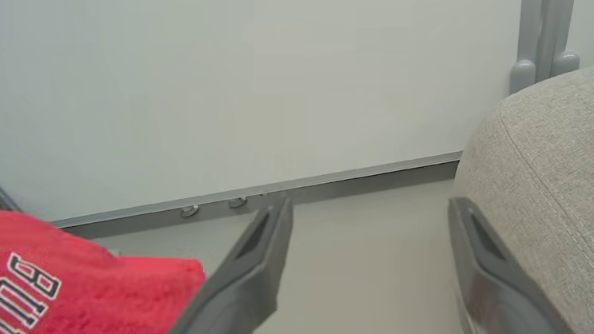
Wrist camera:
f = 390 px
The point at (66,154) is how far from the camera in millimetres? about 733 mm
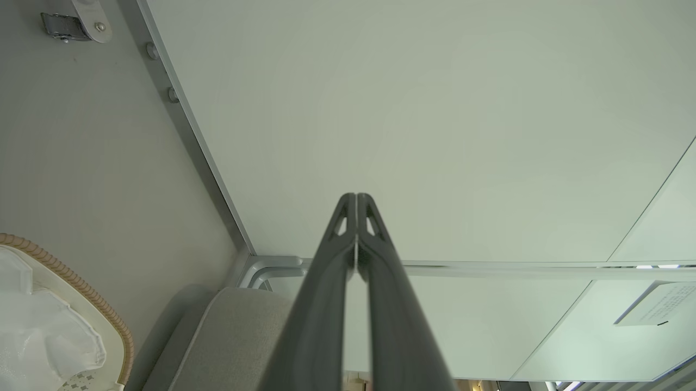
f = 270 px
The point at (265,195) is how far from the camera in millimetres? about 728 mm
